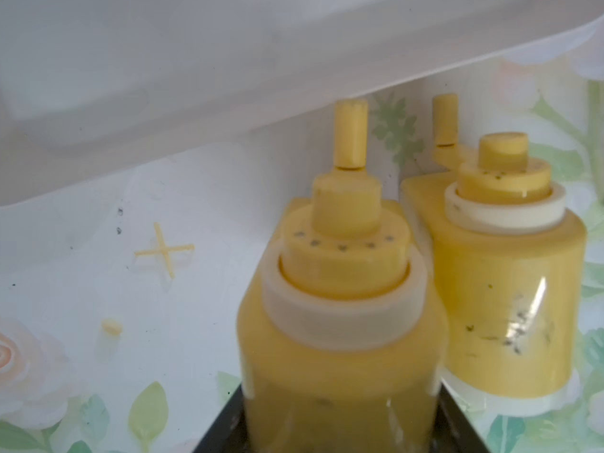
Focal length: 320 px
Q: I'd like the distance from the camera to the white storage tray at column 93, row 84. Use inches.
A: 6.3 inches.
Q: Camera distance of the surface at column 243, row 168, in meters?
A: 0.168 meters.
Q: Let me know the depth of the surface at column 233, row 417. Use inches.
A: 3.1 inches.
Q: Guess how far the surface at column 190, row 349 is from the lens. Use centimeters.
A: 21.5 centimeters.
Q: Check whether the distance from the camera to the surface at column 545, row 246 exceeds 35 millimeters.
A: Yes.
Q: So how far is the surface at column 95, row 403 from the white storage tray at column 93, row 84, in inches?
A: 7.7 inches.
